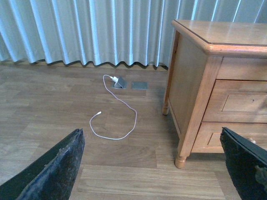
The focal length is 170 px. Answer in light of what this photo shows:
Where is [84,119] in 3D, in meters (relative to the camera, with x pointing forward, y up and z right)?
(0.953, -0.100, -0.280)

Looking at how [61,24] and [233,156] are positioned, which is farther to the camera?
[61,24]

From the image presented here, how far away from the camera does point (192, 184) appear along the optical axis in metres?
0.63

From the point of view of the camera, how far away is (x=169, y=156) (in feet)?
2.44

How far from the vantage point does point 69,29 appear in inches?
55.28

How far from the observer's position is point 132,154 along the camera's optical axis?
75.3 centimetres

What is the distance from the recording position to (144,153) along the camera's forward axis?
762 millimetres

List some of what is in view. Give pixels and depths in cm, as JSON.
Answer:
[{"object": "curtain", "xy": [83, 29], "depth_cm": 140.6}]

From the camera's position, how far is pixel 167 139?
2.731 ft

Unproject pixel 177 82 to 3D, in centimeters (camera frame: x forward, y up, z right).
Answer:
(71.6, 8.5, 19.1)

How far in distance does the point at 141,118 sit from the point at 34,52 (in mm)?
1263

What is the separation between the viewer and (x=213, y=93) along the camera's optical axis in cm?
47.0

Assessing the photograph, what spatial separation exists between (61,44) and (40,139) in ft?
3.12

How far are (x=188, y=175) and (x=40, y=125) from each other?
786 millimetres

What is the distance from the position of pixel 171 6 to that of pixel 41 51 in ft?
4.02

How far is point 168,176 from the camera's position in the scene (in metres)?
0.66

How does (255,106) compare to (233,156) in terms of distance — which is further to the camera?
(255,106)

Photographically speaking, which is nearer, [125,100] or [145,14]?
[125,100]
